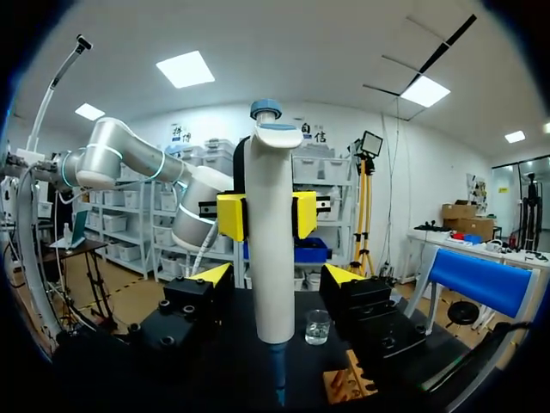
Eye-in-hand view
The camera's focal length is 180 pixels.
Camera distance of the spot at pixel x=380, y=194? In camera coordinates, the spot at pixel x=380, y=194 has a depth of 231.7 cm.
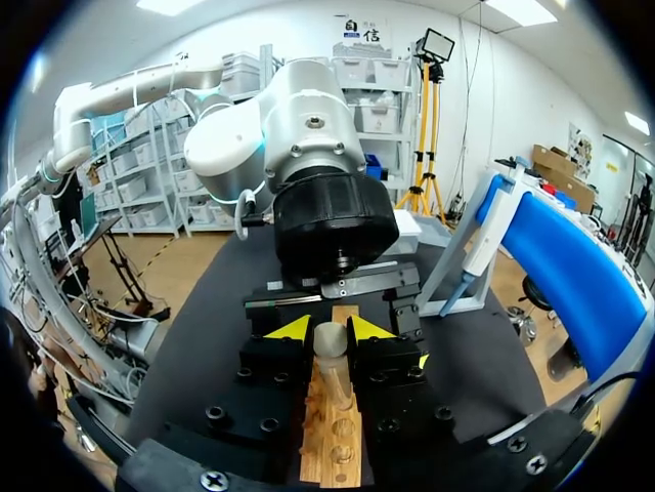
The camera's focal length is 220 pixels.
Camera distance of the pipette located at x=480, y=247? In camera coordinates, the pipette located at x=480, y=247 has a depth of 19.6 cm.
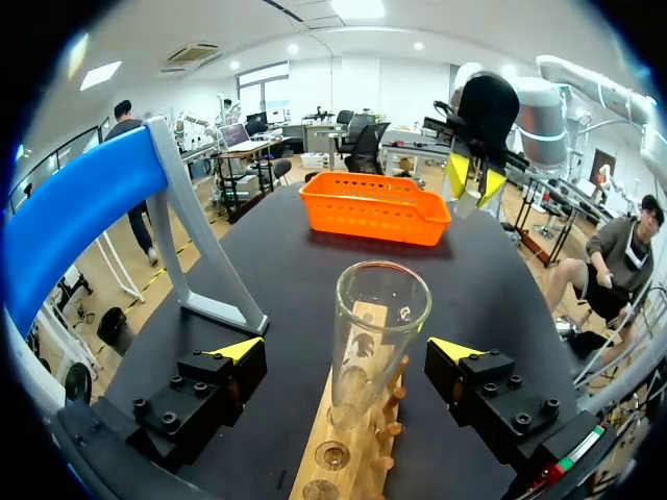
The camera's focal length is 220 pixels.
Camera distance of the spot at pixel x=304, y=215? In camera coordinates, the spot at pixel x=304, y=215 has a depth of 51.3 cm.
